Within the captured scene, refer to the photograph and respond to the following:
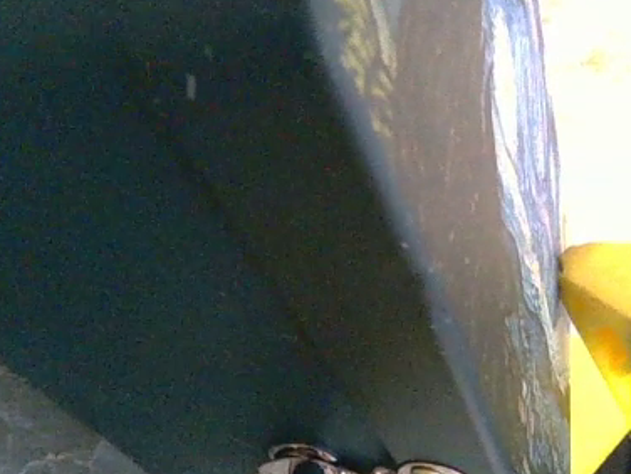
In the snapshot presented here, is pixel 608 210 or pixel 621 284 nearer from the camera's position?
pixel 621 284

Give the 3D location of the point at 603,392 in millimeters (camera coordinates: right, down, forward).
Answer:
(99, 53, 224)

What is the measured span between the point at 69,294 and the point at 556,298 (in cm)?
12.8

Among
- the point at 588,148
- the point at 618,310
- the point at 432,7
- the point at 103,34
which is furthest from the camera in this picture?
the point at 588,148

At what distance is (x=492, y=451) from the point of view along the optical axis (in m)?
0.082

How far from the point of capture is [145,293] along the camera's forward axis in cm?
7.1

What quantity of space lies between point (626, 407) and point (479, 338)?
0.112 m

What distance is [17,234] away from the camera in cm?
6.9

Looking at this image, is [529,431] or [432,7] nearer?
[432,7]

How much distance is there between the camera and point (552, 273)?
0.161m

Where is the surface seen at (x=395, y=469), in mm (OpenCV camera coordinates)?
(11, 33, 91)

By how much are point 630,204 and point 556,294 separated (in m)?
0.634

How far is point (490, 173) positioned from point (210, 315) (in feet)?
0.145

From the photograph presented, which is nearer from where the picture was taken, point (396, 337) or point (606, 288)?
point (396, 337)

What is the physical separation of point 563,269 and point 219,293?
0.445 ft

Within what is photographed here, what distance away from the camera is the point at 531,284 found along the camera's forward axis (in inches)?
4.76

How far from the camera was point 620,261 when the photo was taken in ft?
0.567

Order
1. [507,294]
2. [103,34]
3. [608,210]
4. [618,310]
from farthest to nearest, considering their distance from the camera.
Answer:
[608,210] > [618,310] > [507,294] > [103,34]

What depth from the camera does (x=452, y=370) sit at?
2.73 inches

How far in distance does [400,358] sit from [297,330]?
11 millimetres

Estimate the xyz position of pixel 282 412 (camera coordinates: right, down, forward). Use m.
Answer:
(-0.004, 0.023, 0.086)

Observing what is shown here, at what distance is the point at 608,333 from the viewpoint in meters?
0.163

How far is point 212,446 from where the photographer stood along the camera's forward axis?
0.106 meters
